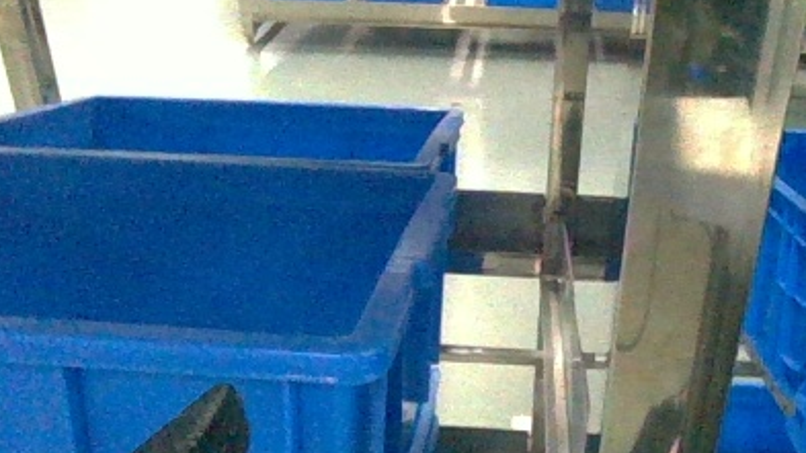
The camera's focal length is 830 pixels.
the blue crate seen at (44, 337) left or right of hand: left
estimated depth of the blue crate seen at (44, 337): 348 millimeters
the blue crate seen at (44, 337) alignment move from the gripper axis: 210 millimeters to the left; 146 millimeters down
